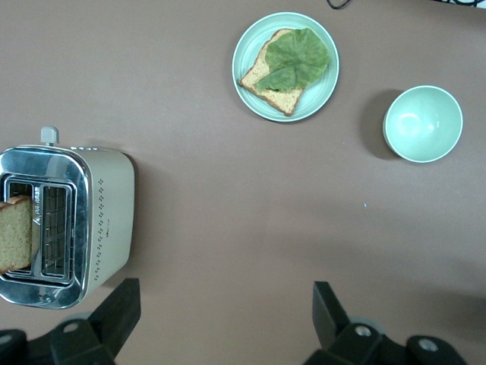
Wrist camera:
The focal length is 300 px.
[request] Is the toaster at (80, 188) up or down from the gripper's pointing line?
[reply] Up.
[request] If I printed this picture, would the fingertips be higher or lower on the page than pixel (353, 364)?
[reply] Higher.
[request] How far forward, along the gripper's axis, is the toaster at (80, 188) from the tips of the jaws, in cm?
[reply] Roughly 27.0 centimetres.
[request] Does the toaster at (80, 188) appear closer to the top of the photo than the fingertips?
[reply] Yes.
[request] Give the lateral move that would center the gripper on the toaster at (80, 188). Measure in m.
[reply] 0.234 metres left.
